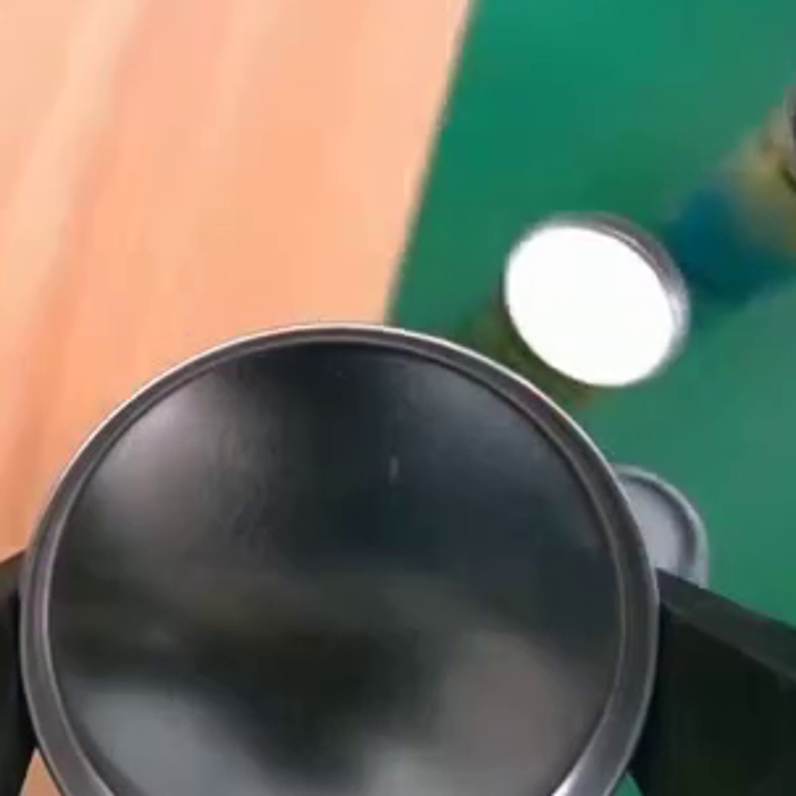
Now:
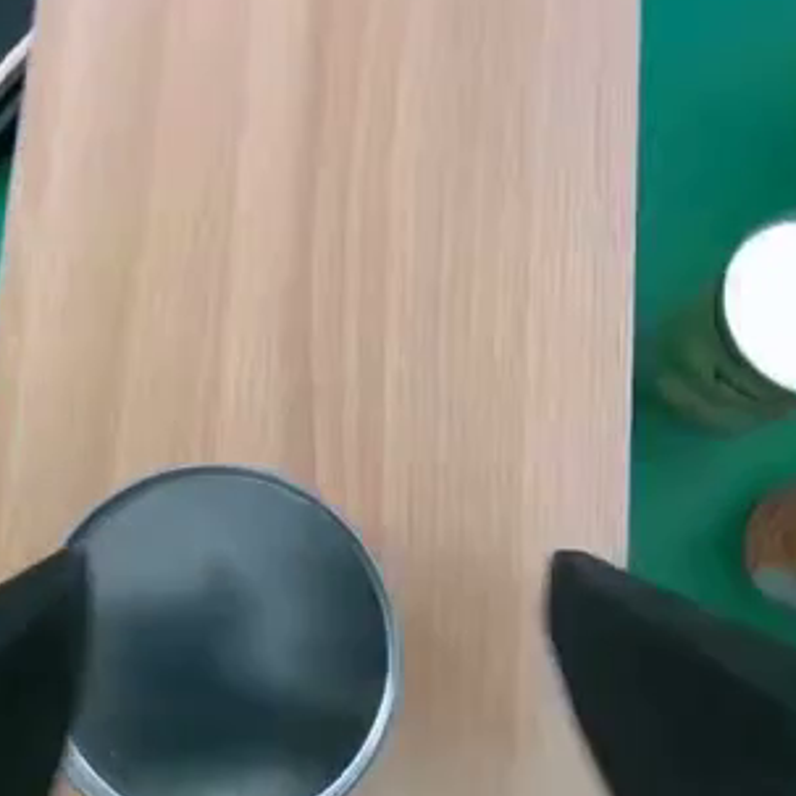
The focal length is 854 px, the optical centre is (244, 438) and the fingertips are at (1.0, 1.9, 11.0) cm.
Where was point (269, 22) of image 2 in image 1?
out of view
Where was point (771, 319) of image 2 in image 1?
[550, 309]
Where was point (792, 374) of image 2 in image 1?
[564, 360]
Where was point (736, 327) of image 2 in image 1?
[514, 308]
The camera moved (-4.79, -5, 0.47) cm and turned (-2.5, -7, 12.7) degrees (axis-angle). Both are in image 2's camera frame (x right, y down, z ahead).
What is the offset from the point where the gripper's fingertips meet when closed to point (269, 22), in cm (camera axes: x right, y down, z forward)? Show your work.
Match in image 1: out of view, so can't triangulate
Depth: about 28.0 cm
Right of the camera: about 0.8 cm
Down from the camera: about -13.8 cm
From the fingertips = (right, down, depth) - fingertips = (0.8, -13.8, 28.0) - (1.0, 1.9, 11.0) = (-0.2, -15.7, 17.0) cm
Between the fingers? no
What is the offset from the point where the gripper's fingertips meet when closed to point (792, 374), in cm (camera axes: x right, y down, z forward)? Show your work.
Match in image 1: (564, 360)
Lens distortion: small
Corrected for the turn = (564, 360) rotated by (2.5, 7, -12.7) degrees = (660, 232)
Disparity in y = 232 - 374 = -142 px
Pixels from centre = 232 - 438 = -206 px
Depth = (focal length * move down - pixels from centre * move ahead) / disparity = (854 * (-5) - (-206) * 0.47) / (-142) = (-4270 - (-96.82)) / (-142) = -4173.18 / (-142) = 29.4 cm
Right of the camera: about 19.1 cm
Down from the camera: about -2.2 cm
From the fingertips = (right, down, depth) - fingertips = (19.1, -2.2, 29.4) - (1.0, 1.9, 11.0) = (18.1, -4.1, 18.4) cm
Between the fingers? no
